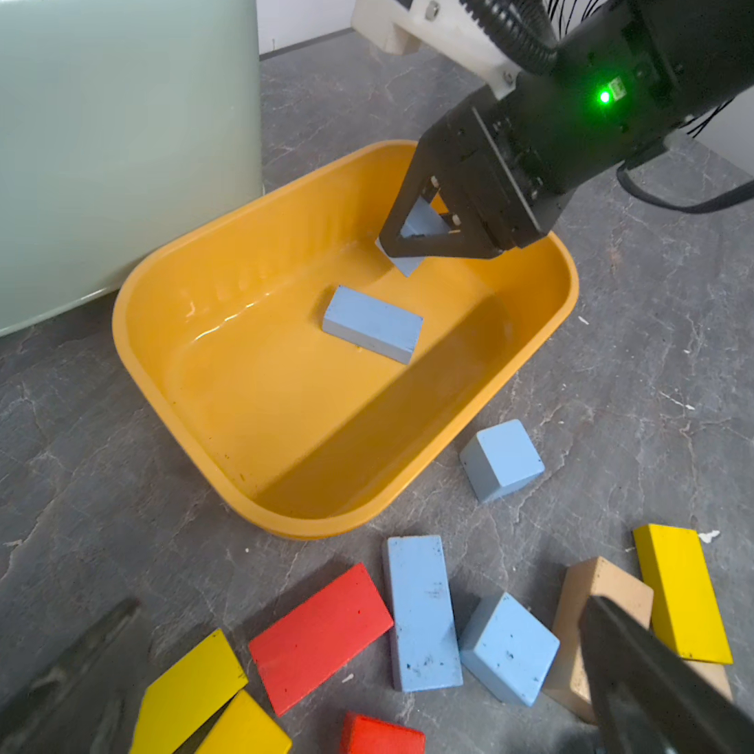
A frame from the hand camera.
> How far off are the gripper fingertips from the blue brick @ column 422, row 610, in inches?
5.5 inches in a straight line.
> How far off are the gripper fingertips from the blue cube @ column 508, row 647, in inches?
5.6 inches in a straight line.
